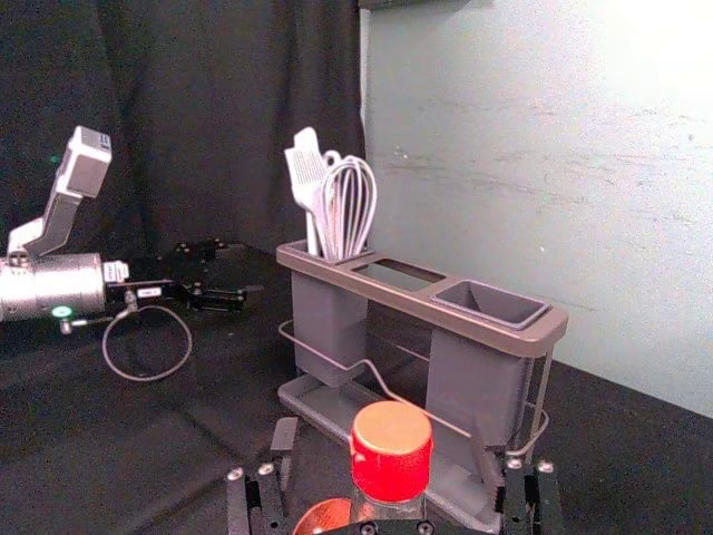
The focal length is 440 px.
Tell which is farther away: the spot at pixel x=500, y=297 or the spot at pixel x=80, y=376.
spot at pixel x=80, y=376

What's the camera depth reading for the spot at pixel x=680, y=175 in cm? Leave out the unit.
63.2

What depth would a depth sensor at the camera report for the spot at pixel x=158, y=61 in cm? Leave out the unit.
75.3

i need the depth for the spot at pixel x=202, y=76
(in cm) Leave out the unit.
80.3

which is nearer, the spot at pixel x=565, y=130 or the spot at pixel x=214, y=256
spot at pixel x=214, y=256

